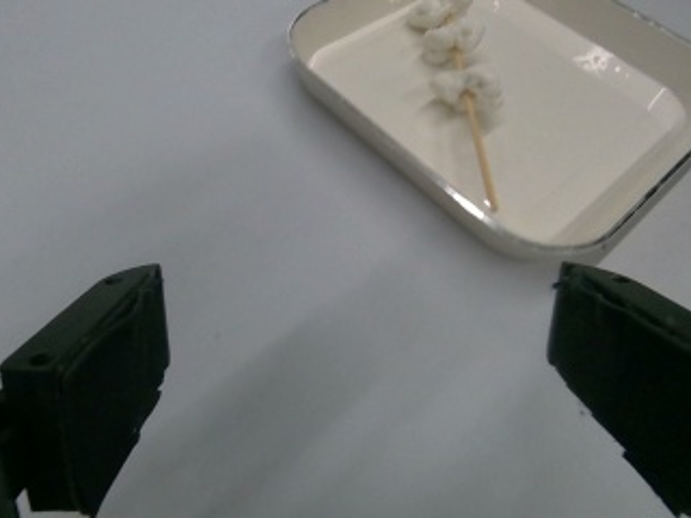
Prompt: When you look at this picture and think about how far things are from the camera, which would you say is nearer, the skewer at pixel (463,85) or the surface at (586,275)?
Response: The surface at (586,275)

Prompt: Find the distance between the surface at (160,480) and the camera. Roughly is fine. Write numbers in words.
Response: Twelve centimetres

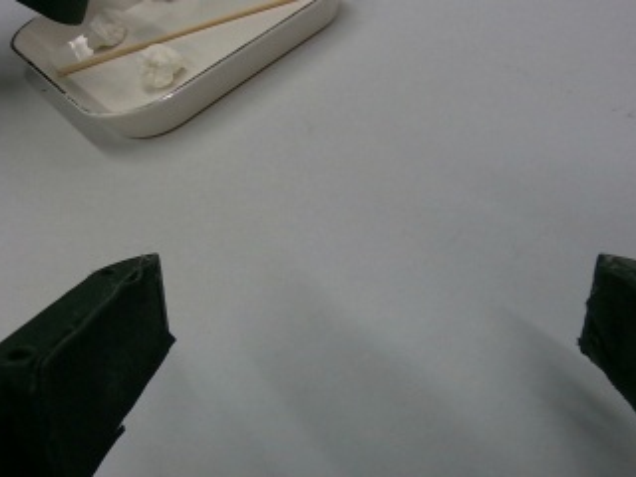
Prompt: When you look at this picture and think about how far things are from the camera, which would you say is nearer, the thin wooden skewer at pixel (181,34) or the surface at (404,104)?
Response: The surface at (404,104)

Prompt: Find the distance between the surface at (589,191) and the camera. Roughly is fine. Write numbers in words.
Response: Thirteen centimetres

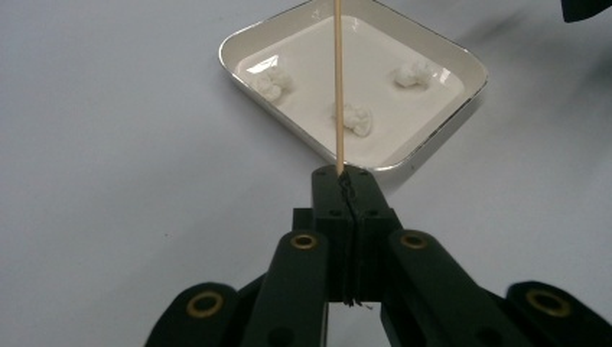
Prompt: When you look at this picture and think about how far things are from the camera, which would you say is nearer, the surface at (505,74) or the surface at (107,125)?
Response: The surface at (107,125)

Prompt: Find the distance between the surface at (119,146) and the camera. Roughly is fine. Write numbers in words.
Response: Eighteen centimetres

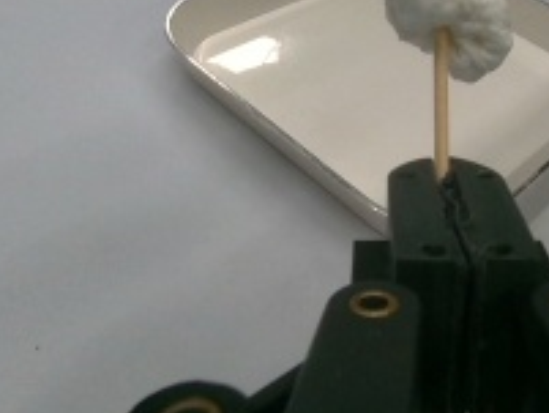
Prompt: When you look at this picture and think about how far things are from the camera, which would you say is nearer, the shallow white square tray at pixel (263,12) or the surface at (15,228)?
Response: The surface at (15,228)

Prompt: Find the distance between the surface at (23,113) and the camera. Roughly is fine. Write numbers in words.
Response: Twenty-two centimetres

